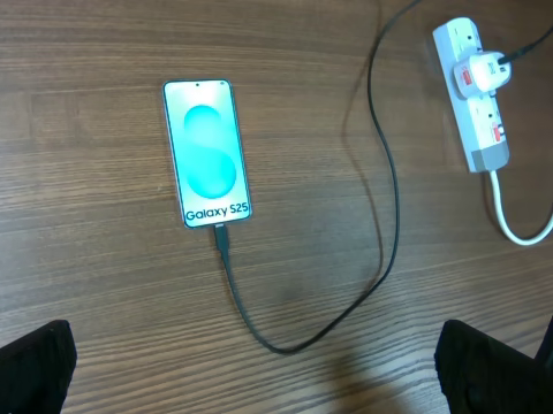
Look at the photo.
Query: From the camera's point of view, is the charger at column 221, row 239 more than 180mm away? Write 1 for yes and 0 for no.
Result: 1
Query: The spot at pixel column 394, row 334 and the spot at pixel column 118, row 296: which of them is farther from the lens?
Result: The spot at pixel column 394, row 334.
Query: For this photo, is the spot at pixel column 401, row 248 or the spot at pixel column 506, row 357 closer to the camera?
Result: The spot at pixel column 506, row 357.
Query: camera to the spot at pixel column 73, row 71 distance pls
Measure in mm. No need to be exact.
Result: About 333mm.
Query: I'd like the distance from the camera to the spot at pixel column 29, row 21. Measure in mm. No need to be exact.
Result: About 321mm.
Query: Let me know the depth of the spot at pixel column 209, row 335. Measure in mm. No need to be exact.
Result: About 368mm.
